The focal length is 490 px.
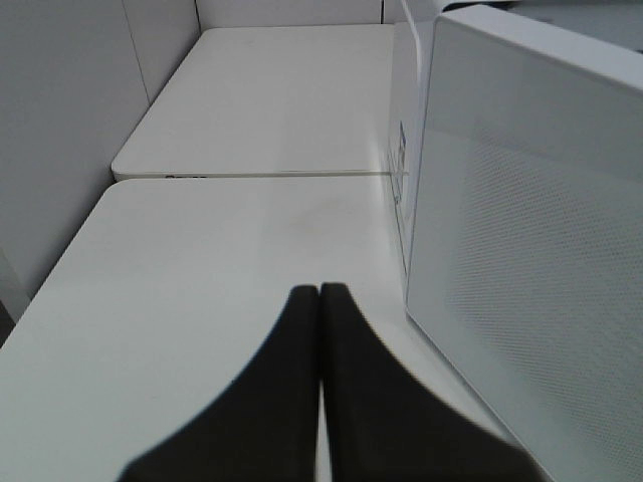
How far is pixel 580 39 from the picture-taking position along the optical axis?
0.226 m

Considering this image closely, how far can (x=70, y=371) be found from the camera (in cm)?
39.2

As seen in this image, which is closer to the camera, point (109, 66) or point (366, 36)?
point (109, 66)

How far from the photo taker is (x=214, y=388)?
14.66 inches

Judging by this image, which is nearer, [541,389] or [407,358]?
[541,389]

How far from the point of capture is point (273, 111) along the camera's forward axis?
0.749m

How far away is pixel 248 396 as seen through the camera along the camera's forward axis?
7.3cm

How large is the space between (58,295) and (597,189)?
1.452 feet

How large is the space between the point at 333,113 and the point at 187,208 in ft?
0.927

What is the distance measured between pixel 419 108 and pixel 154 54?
2.004 ft

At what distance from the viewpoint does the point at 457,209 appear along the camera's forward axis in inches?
12.16

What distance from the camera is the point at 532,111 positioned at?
233 mm

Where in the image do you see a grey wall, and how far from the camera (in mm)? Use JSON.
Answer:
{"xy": [60, 131], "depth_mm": 528}

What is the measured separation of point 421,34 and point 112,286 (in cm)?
34.9

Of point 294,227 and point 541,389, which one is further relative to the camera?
point 294,227

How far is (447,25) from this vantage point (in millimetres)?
269

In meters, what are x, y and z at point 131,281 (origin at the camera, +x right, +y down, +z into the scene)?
(-0.178, 0.059, 0.471)

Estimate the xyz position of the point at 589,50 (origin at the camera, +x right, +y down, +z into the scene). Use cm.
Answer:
(11.6, -7.3, 21.6)
